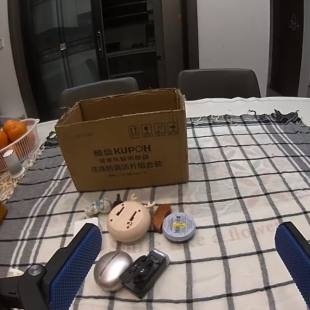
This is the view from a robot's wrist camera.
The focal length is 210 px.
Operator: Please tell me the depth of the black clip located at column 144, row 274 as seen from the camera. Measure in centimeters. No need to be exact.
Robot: ~23 cm.
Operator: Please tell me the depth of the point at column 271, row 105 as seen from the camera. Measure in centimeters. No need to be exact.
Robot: ~72 cm.
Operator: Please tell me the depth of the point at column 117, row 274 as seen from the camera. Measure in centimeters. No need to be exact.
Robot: ~23 cm.
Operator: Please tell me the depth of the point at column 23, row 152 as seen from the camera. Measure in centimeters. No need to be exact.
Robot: ~57 cm.
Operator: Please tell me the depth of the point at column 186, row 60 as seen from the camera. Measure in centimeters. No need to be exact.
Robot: ~158 cm.
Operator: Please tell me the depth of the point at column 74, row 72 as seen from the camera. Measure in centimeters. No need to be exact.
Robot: ~162 cm.
